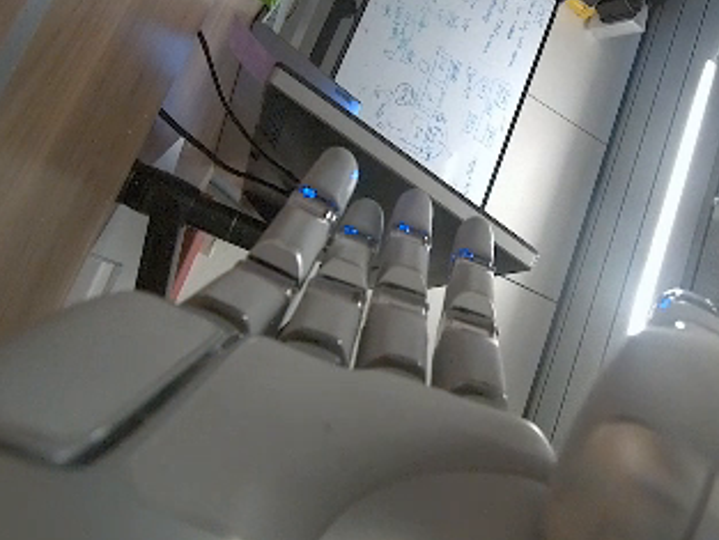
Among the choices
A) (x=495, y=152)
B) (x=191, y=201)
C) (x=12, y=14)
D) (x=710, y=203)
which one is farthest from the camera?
(x=495, y=152)

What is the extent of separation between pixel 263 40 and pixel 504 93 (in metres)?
1.510

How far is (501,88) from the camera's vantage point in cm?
218.1

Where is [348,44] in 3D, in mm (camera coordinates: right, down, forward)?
(-29, -827, 2070)

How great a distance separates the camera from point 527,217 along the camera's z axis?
2.450 metres

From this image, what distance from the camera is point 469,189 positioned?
217.3cm

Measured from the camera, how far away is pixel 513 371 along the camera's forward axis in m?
2.479

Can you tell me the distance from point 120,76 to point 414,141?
5.849 feet

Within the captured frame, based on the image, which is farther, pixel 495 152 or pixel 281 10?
pixel 495 152

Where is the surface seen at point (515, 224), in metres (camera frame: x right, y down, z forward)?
(0.785, -0.212, 2.444)

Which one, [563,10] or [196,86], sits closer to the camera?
[196,86]

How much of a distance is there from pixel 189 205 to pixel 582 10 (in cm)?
252.1

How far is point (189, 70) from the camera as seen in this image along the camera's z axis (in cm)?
64.6

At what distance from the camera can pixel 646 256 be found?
1.982 meters

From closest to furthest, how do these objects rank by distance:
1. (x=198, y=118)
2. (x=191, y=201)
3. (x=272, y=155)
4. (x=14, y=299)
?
(x=14, y=299), (x=191, y=201), (x=272, y=155), (x=198, y=118)

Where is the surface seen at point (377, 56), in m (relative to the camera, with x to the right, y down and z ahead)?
(0.088, -0.804, 2.091)

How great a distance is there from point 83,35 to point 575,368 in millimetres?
2252

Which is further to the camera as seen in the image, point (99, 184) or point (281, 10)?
point (281, 10)

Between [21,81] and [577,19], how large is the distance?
9.120 ft

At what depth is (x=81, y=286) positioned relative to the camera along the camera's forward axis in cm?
56.7

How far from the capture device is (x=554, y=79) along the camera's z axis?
246.1 centimetres

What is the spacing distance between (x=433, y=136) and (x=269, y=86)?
1652mm

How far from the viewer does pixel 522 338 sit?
8.133 feet
